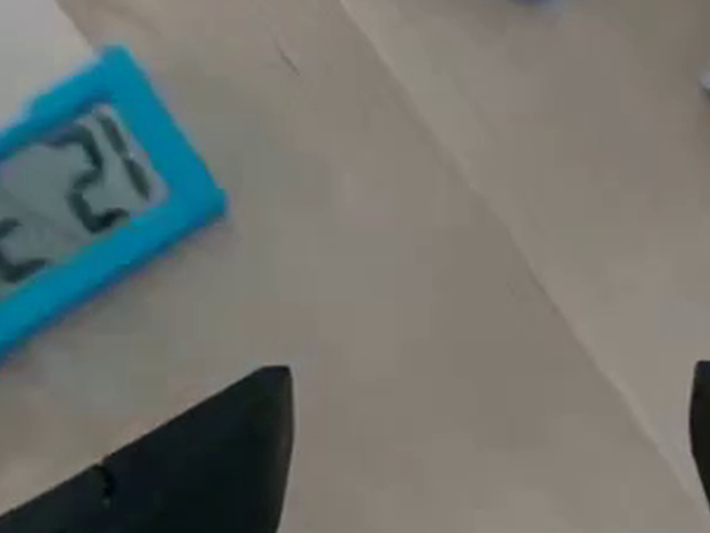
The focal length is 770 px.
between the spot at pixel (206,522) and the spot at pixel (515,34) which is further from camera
spot at pixel (515,34)
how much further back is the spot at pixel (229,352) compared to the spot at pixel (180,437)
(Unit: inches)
3.0
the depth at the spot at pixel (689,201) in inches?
6.9
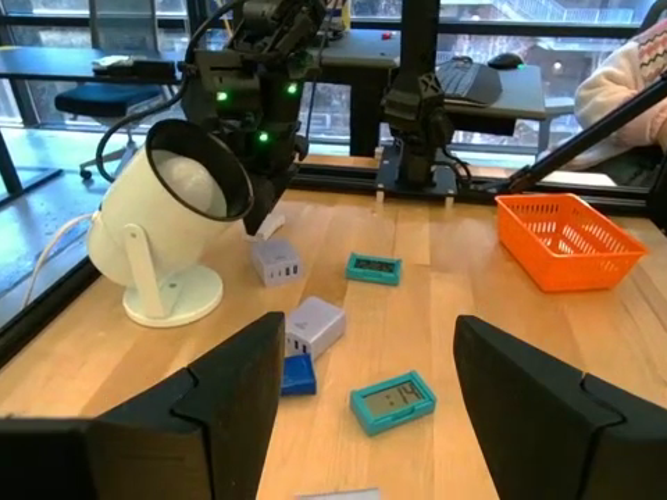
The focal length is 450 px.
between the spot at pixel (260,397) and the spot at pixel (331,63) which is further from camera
spot at pixel (331,63)
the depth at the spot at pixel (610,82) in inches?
43.8
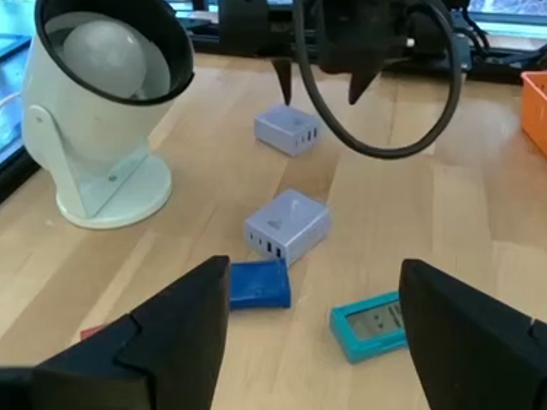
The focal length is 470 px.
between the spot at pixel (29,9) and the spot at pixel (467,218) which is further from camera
spot at pixel (29,9)
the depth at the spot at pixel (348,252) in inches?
14.9
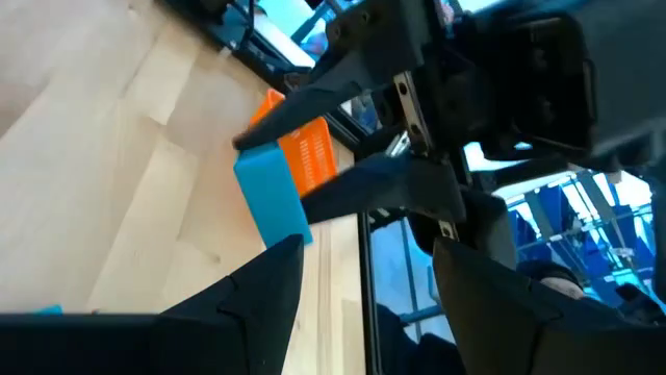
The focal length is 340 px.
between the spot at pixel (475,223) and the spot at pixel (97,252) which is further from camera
spot at pixel (97,252)
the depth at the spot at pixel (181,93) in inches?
15.3
